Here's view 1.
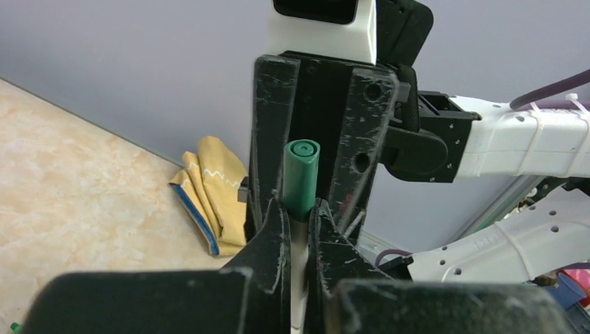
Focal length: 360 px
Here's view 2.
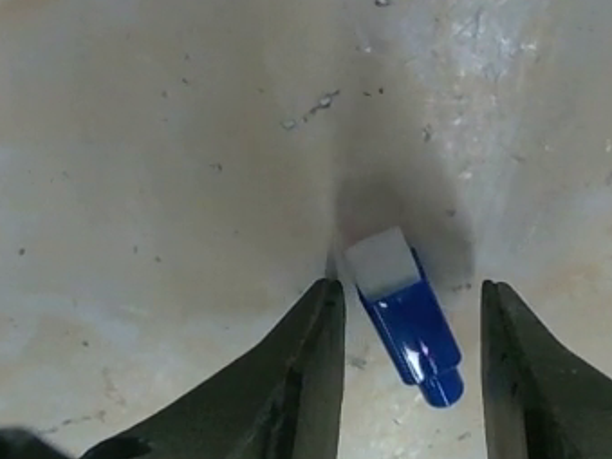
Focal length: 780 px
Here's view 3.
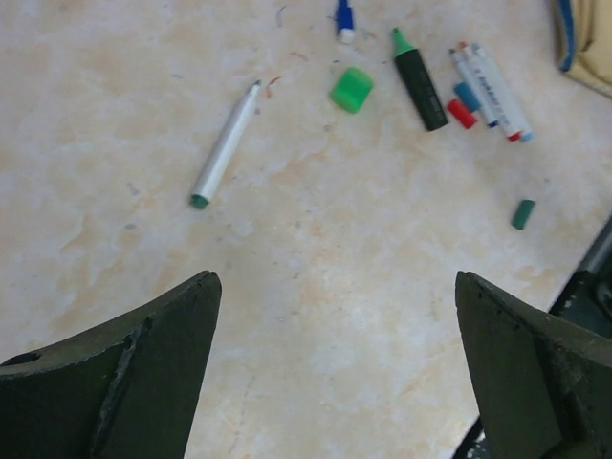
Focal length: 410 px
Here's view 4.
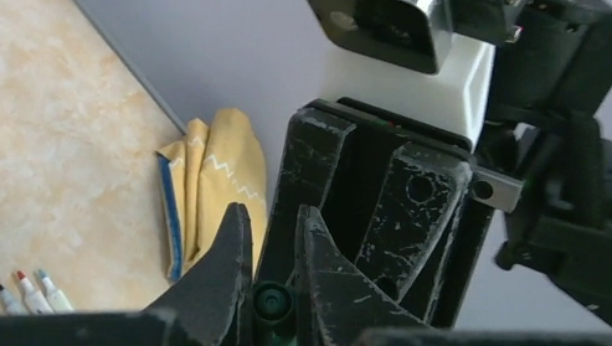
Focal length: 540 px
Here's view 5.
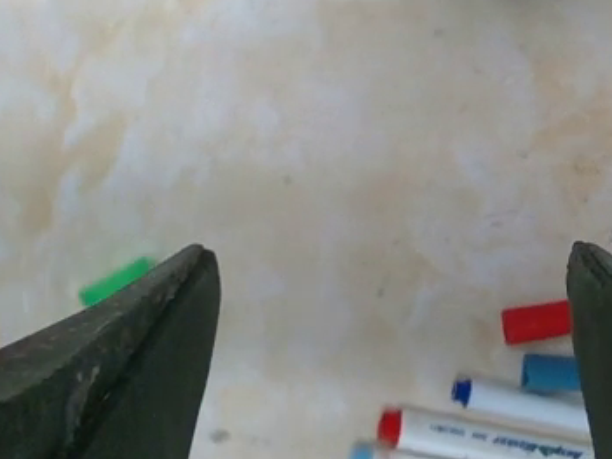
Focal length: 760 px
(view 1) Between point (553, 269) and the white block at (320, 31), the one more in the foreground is the white block at (320, 31).
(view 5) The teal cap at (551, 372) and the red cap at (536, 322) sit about 1.9 cm from each other.
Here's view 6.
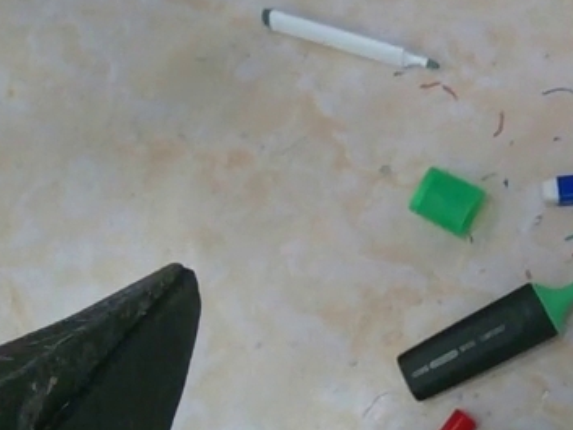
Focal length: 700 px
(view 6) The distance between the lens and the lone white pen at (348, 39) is 39.8 cm.
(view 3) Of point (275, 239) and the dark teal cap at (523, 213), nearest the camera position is point (275, 239).
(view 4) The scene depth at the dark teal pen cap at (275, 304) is 12.5 cm.
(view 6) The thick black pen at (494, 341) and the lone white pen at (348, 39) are 18.9 cm apart.
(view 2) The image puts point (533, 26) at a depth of 13.0 cm.
